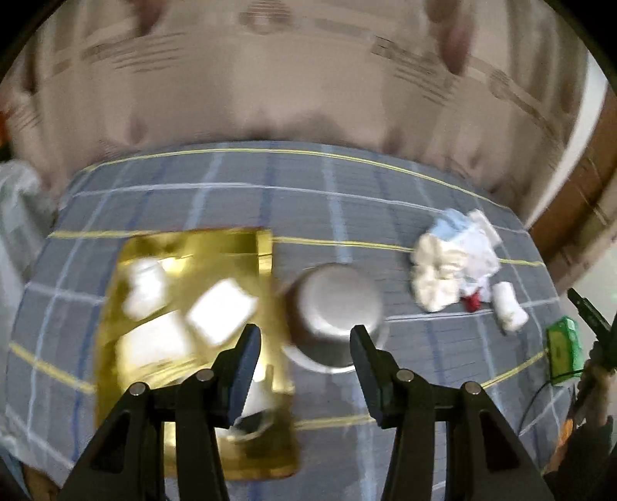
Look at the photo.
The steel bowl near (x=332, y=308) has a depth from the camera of 21.3 centimeters.
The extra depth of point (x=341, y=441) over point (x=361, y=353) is 8.0 centimeters.
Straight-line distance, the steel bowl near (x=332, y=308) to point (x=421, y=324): 13.2 centimeters.
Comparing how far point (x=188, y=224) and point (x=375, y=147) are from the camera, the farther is point (x=375, y=147).
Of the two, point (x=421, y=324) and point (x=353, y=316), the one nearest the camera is point (x=353, y=316).
